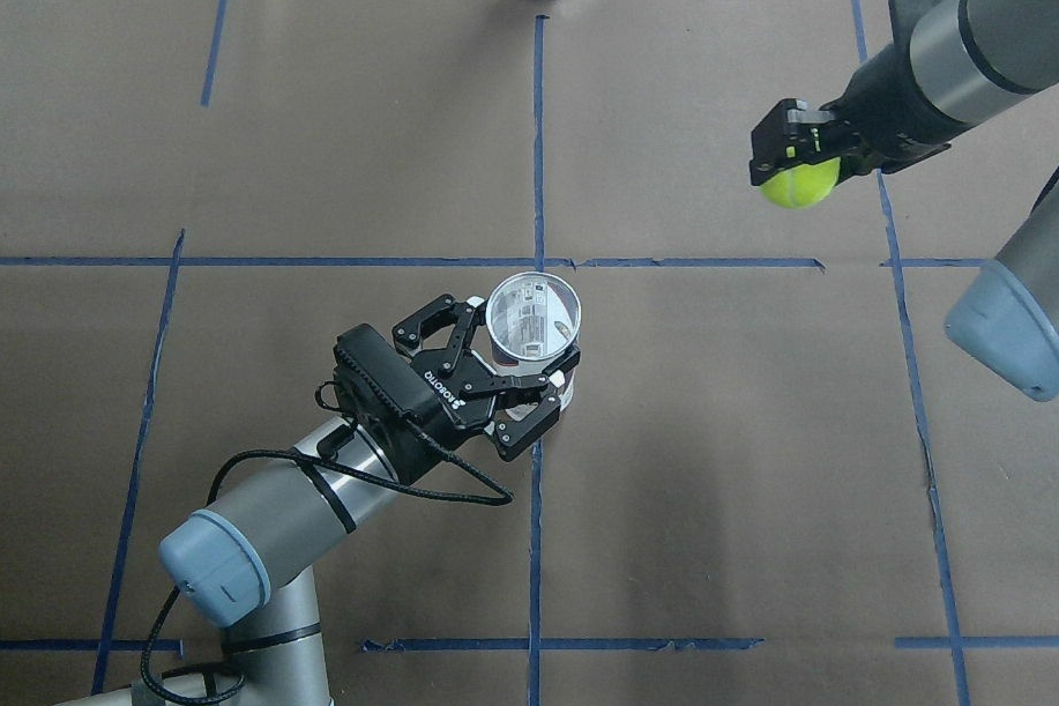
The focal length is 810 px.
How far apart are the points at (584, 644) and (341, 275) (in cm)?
46.6
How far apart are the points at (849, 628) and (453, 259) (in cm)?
55.2
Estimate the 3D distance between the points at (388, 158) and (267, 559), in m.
0.55
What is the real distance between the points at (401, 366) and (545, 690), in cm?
37.7
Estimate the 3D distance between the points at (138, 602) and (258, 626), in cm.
23.0
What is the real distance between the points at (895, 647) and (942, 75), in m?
0.53
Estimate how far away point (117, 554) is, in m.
0.78
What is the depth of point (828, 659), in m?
0.76
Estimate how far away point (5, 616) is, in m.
0.76
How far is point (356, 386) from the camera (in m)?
0.53
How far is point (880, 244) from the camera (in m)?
0.90
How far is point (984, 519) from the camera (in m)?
0.80
